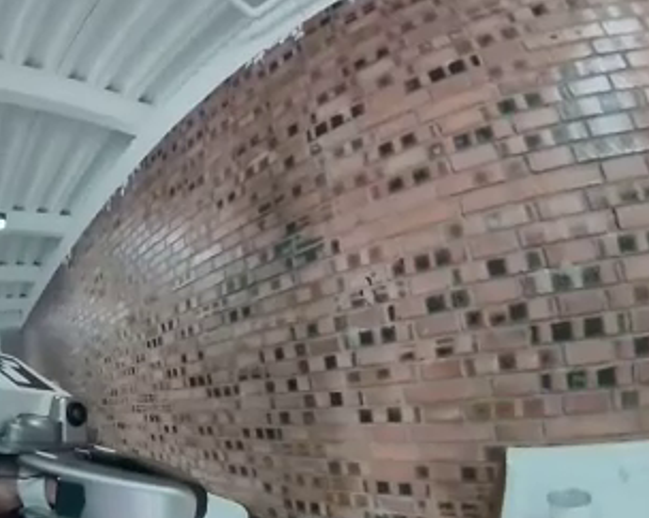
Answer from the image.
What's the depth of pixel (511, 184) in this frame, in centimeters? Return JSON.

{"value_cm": 81}

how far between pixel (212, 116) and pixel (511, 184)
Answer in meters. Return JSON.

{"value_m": 1.35}

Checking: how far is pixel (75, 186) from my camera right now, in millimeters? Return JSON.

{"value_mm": 2566}

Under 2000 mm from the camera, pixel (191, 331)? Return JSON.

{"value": true}

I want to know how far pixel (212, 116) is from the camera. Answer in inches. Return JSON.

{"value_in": 61}

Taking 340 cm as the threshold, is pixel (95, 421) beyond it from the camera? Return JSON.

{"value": false}

